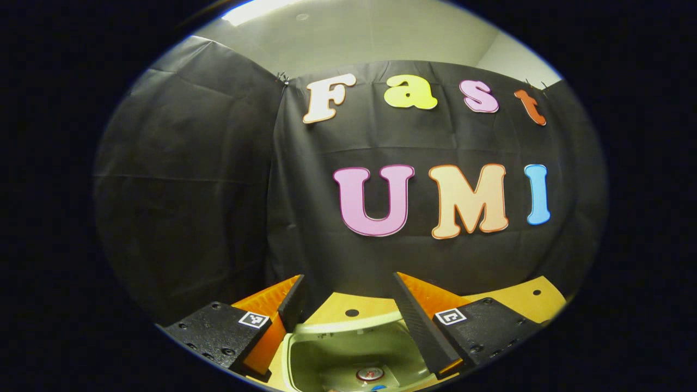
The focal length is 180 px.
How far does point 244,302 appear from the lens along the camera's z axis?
7.7 cm

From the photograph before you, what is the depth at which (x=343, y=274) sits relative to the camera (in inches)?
27.08

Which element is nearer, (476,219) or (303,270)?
(476,219)

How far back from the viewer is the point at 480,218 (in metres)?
0.510

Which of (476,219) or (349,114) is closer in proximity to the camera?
(476,219)

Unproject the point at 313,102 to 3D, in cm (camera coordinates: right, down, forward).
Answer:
(-17.0, -53.0, 70.9)

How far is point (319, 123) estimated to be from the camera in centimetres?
70.0

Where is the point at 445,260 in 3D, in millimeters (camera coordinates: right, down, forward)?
(379, 279, 559)

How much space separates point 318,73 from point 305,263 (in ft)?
3.743

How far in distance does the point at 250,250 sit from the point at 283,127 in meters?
0.671

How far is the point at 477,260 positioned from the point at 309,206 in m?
0.765

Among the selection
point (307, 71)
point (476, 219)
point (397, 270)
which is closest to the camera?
point (476, 219)

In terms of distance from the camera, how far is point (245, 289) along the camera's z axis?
0.529 m

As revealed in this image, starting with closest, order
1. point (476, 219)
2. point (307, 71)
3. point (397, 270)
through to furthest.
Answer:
point (476, 219) → point (397, 270) → point (307, 71)

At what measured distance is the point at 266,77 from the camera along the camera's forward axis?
58.8 centimetres

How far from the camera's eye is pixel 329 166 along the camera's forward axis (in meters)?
0.687

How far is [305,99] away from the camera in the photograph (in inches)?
28.49

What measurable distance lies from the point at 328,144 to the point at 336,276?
0.658 meters

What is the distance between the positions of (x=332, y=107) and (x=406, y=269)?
0.853 metres

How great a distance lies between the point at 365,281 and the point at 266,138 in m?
0.862

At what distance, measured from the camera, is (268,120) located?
2.268 feet

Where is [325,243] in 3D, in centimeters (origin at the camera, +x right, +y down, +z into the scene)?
(-9.9, 21.9, 70.2)

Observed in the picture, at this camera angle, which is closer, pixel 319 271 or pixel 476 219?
pixel 476 219
